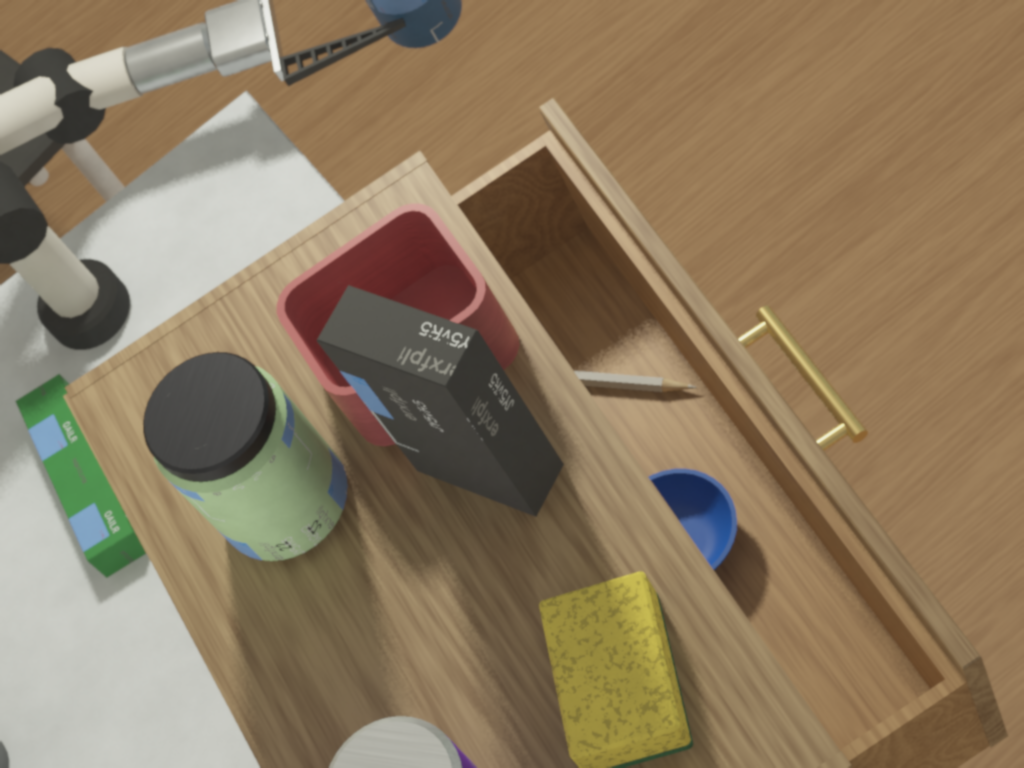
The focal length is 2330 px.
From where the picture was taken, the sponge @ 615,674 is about 1.24 m away.
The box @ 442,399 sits 1.22 m from the camera.
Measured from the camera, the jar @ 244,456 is 1.27 m away.
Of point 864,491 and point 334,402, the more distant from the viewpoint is point 864,491.
